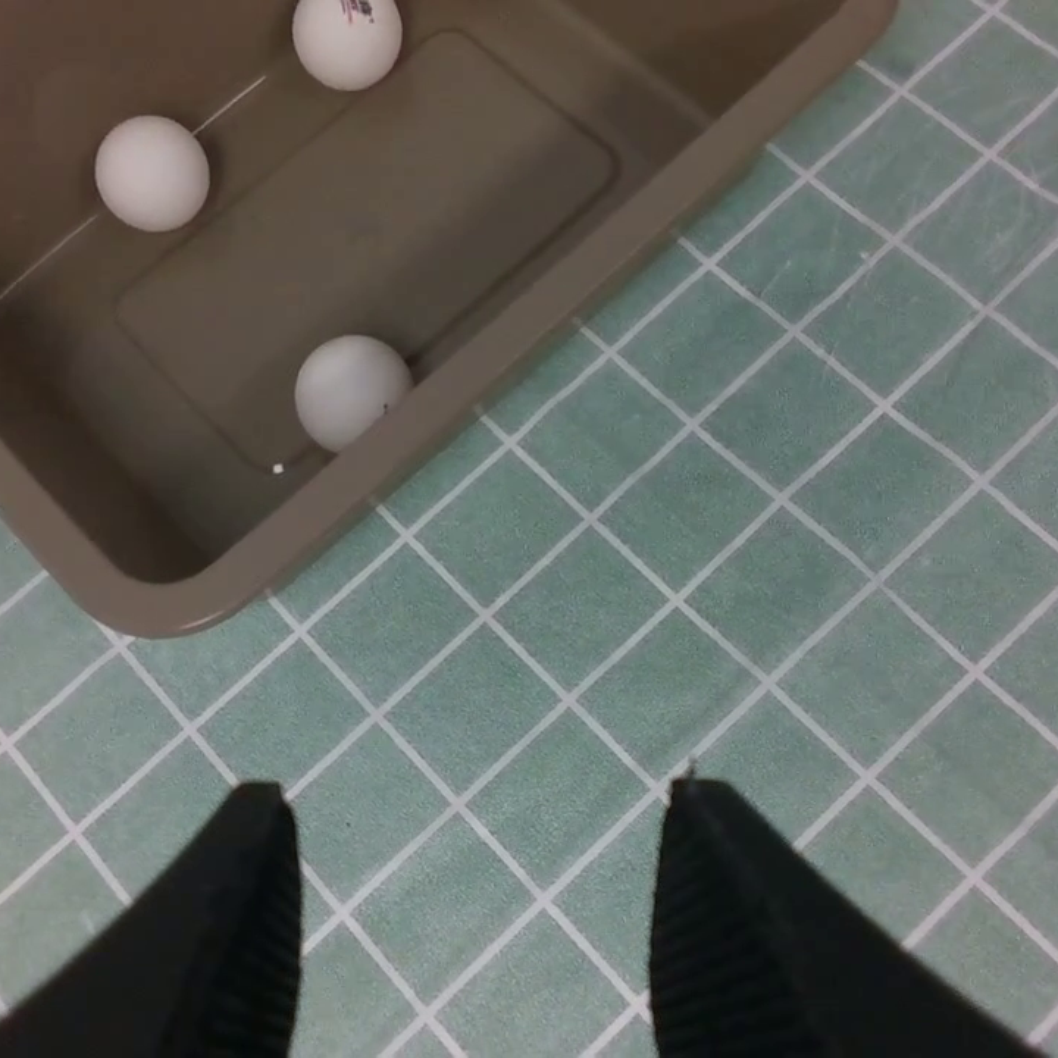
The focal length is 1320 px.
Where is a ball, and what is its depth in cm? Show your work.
Location: (149, 163)
Opposite edges: (152, 116), (152, 231)
Apparent span = 231 − 116 = 115 px
Real span ≈ 3.9 cm
Distance from the camera = focal length × real span ÷ apparent span = 1320 × 3.9 ÷ 115 = 44.8 cm
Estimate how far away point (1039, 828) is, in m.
0.383
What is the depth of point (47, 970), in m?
0.408
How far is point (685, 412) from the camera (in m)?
0.441
